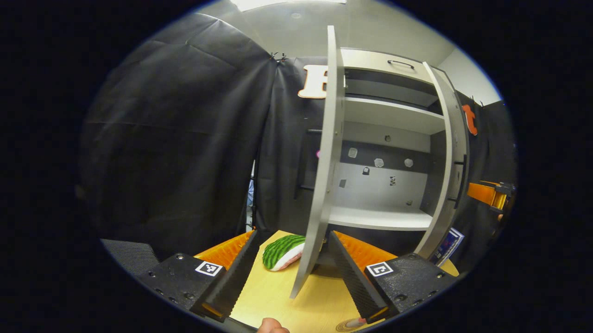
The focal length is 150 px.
In this photo, of the surface at (x=289, y=178) and the surface at (x=237, y=204), the more distant one is the surface at (x=289, y=178).
Of the two, the surface at (x=289, y=278) and the surface at (x=298, y=96), the farther is the surface at (x=298, y=96).
The camera depth at the surface at (x=332, y=70) is 173 mm.
